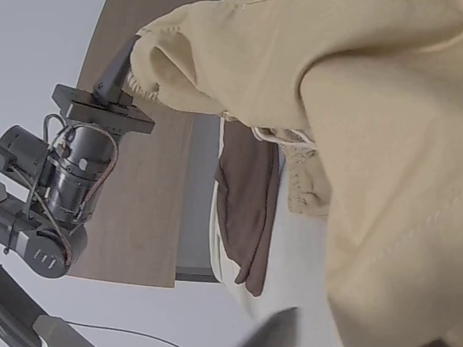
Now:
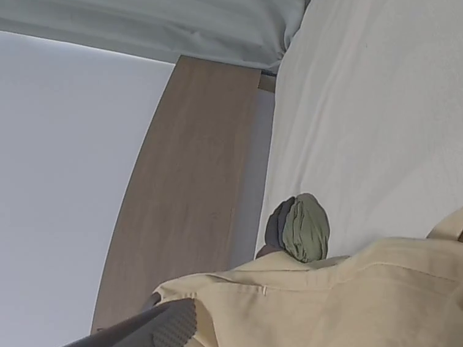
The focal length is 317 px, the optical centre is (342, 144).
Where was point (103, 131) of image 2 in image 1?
out of view
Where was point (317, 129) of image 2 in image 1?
out of view
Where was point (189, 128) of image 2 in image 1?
out of view
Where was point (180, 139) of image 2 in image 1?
out of view
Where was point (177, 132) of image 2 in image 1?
out of view
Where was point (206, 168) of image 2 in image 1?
out of view
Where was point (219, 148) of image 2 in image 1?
out of view
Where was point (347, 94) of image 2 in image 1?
out of view
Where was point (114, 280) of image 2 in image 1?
hidden
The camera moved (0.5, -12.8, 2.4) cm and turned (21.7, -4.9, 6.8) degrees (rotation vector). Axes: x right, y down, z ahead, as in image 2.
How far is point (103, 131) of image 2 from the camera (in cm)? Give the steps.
Same point in image 1: out of view, so can't triangulate
Depth ≈ 109.5 cm
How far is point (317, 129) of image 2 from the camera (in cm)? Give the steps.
Same point in image 1: out of view, so can't triangulate
Depth ≈ 65.1 cm
